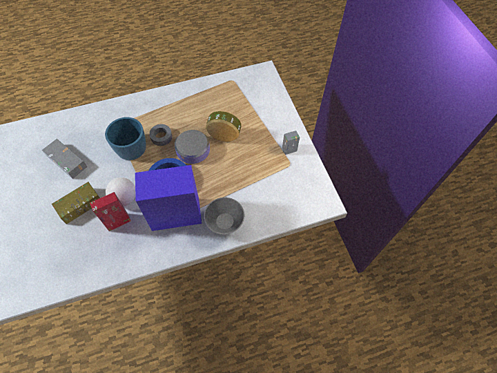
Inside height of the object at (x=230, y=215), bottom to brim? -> 3 centimetres
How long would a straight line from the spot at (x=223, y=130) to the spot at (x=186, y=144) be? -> 10 centimetres
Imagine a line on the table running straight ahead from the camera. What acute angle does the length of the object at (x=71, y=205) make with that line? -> 50 degrees
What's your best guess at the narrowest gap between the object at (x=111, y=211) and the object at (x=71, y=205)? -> 5 centimetres
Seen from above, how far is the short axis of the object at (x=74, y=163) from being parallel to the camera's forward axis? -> 40 degrees
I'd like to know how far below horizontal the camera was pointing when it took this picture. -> 61 degrees
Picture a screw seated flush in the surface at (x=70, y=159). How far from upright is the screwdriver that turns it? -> 0 degrees
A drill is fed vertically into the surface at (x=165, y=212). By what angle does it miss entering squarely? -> 90 degrees
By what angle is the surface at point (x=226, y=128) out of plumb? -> 1 degree
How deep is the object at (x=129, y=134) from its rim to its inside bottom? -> 7 centimetres
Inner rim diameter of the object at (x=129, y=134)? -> 8 centimetres
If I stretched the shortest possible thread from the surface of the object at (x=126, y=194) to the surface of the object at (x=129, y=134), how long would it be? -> 7 centimetres
